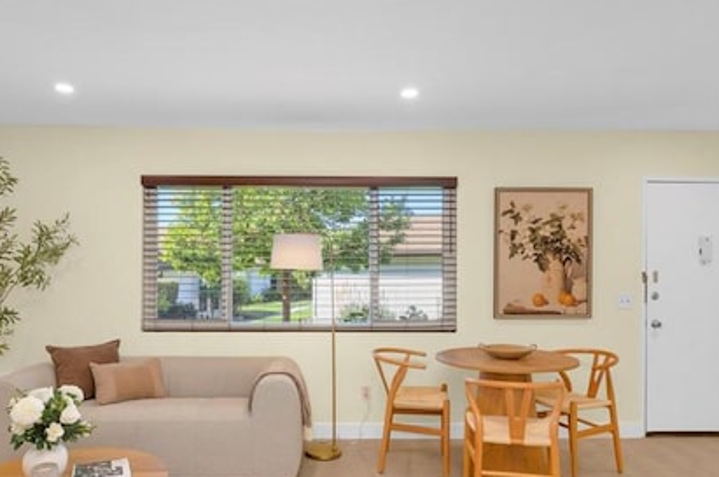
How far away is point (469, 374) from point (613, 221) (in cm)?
177

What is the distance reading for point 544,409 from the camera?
400 cm

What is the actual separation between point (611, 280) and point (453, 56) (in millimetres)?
2564

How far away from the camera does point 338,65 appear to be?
121 inches

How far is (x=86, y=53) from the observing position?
2.88m

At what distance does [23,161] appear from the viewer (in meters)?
4.23

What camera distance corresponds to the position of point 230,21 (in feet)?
8.35

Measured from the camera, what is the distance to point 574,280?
14.6 feet

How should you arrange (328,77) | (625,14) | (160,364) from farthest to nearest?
(160,364), (328,77), (625,14)

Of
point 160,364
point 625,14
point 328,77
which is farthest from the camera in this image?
point 160,364

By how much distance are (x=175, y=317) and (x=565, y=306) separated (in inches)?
128

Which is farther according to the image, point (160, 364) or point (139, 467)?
point (160, 364)

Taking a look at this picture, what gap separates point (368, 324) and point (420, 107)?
1.79m

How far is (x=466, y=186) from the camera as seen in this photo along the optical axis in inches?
176

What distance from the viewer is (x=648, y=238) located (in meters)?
4.52

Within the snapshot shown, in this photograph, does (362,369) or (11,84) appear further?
(362,369)

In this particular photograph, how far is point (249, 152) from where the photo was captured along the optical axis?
4.39m

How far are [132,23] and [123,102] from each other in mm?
1262

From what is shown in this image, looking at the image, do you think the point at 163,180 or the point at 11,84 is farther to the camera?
the point at 163,180

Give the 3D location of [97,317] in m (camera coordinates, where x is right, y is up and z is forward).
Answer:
(-2.15, -0.65, 4.20)

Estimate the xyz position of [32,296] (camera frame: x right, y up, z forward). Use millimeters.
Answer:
(-2657, -474, 4147)

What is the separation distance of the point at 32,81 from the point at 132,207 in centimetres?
126

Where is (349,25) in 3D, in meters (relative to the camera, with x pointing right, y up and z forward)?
(-0.05, 1.02, 2.60)
